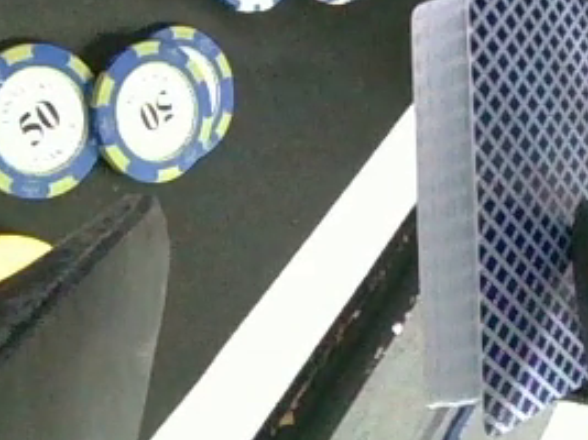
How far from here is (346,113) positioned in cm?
33.7

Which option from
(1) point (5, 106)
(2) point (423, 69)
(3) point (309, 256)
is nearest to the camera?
(2) point (423, 69)

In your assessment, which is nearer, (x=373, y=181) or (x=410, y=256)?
(x=373, y=181)

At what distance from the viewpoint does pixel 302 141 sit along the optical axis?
0.322 m

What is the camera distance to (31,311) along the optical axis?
0.102 meters

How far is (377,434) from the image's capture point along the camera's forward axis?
36.0 centimetres

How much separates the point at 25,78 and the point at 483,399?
15.5cm

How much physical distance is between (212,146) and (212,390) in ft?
0.249

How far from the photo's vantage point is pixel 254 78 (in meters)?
0.303

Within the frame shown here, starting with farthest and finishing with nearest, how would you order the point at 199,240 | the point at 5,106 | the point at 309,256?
the point at 309,256 → the point at 199,240 → the point at 5,106

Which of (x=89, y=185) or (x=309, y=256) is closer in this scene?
(x=89, y=185)

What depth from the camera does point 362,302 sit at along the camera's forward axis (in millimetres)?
354

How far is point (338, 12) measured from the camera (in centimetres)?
32.9

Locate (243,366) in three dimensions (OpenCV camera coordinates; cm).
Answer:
(-1.5, 4.6, 31.2)

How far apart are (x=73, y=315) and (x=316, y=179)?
0.224 metres

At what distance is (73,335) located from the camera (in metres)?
0.108

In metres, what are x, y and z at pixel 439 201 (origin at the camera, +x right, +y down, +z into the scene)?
(0.022, -0.003, 0.142)

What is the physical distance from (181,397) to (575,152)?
17.4 centimetres

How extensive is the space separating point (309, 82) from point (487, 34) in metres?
0.187

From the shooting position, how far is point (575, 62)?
6.05 inches

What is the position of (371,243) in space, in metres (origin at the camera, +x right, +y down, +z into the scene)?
(0.029, 0.008, 0.353)

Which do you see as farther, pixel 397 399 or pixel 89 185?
pixel 397 399

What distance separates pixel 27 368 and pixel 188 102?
189 mm
